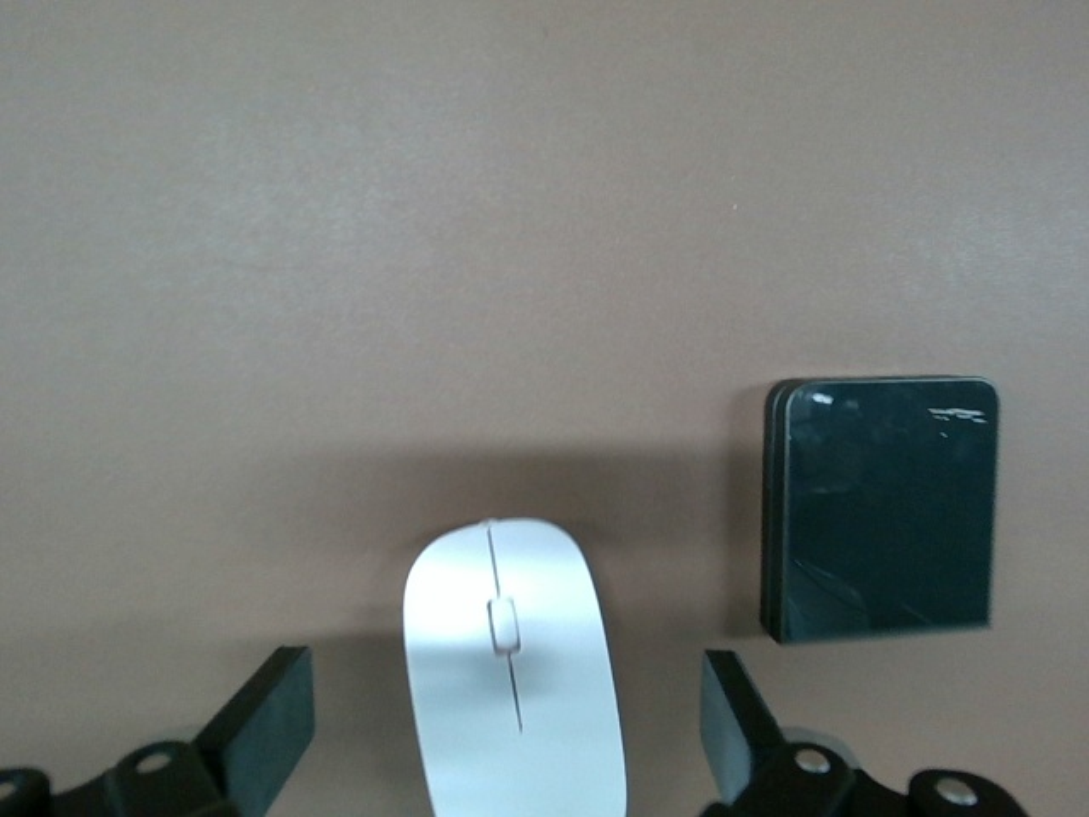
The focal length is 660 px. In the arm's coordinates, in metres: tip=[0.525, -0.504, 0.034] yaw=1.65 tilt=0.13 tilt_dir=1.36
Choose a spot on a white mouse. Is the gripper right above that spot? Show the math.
White mouse: pixel (513, 673)
Spot straight below the gripper: (503, 625)
Offset right in the image: about 0.003 m
Offset up in the image: about -0.013 m
Image right, in the arm's axes = (cos(yaw), sin(yaw)) = (cos(1.65), sin(1.65)) = (-0.079, 0.997)
Image up, in the arm's axes = (-sin(yaw), cos(yaw)) = (-0.997, -0.079)
Move = offset right * image right + offset up * image up = 0.003 * (-0.079, 0.997) + (-0.013) * (-0.997, -0.079) = (0.013, 0.004) m
New position = tip + move = (0.525, -0.504) + (0.013, 0.004) = (0.538, -0.500) m
Length of the move = sqrt(0.013^2 + 0.004^2) = 0.014 m
Lined up (within 0.02 m)? 0.014 < 0.02, so yes
